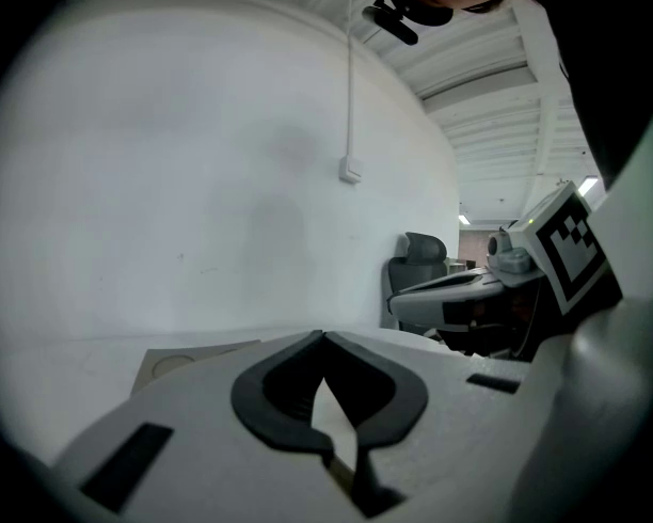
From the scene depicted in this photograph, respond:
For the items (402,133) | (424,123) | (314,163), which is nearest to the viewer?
(314,163)

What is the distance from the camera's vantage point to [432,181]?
3.775 ft

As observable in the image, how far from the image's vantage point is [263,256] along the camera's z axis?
1.504 feet

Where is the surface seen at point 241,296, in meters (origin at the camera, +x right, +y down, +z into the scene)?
(-0.247, 0.103, 0.433)

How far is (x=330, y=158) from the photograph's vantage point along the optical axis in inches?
21.66

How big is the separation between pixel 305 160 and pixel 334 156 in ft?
0.455

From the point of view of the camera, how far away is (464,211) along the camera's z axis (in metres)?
4.572

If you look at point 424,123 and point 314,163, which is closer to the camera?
point 314,163

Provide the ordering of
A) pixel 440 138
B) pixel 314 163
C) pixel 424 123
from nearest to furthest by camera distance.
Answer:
pixel 314 163, pixel 424 123, pixel 440 138

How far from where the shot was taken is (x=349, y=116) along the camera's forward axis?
0.577 m

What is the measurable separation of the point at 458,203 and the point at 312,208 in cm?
228.5

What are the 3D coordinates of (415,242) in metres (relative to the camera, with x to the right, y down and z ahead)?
(0.473, -0.096, 0.786)

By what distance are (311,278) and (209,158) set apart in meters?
0.489

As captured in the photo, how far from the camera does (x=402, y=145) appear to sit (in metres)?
0.839

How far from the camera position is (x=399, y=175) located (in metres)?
0.825

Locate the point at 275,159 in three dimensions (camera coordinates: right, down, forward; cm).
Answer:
(-16.0, -32.1, 43.9)

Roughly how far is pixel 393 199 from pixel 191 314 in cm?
98.5

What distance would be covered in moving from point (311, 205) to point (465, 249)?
757.3 cm

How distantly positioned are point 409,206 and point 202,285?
3.562ft

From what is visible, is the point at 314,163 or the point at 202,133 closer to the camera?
the point at 202,133

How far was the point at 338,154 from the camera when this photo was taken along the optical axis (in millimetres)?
570

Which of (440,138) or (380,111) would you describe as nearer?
(380,111)

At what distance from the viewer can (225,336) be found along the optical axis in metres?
0.389
